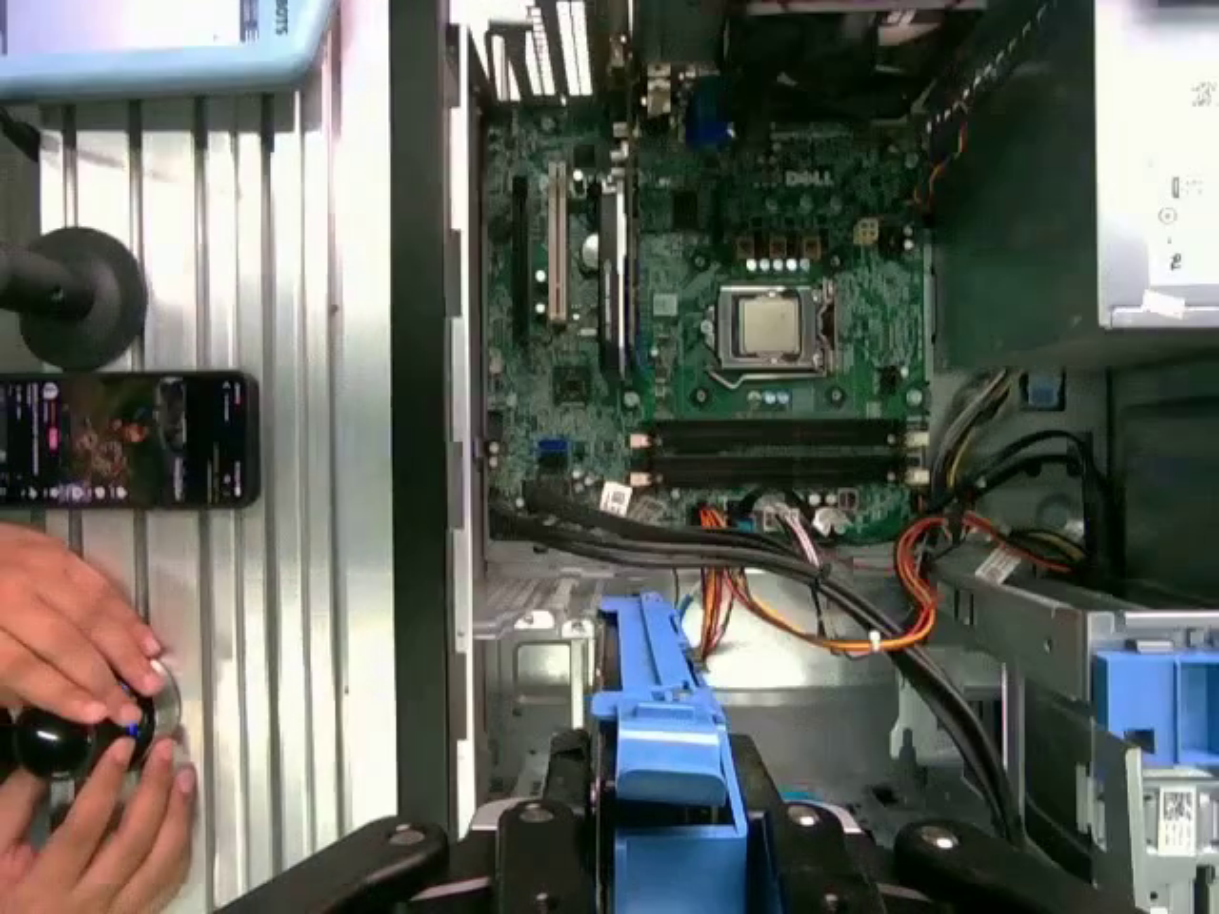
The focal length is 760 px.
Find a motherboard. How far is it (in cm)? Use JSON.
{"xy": [705, 299], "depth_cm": 41.7}
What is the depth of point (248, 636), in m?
0.442
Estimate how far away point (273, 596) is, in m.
0.449
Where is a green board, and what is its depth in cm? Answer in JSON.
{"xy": [730, 218], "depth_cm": 41.8}
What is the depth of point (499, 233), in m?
0.418
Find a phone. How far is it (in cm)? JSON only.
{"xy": [141, 438], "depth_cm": 43.0}
